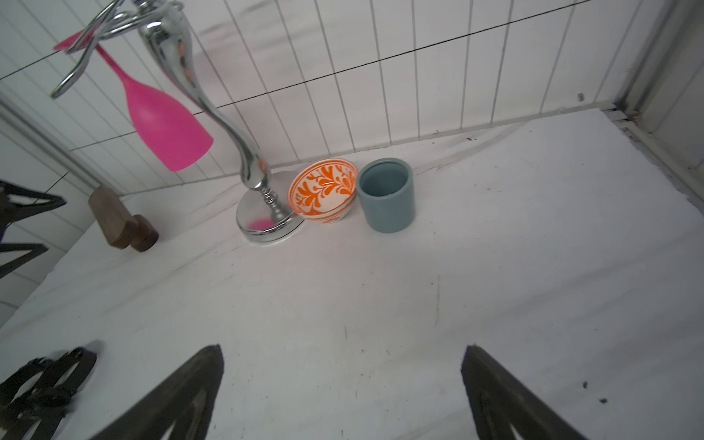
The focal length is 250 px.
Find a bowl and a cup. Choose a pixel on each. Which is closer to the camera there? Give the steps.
Bowl: pixel (323, 187), depth ≈ 42.2 cm
Cup: pixel (385, 179), depth ≈ 35.3 cm
Compare the depths: 35.3 < 42.2
Closer: cup
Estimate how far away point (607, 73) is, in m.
0.379
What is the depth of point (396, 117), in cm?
47.0
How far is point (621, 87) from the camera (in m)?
0.390
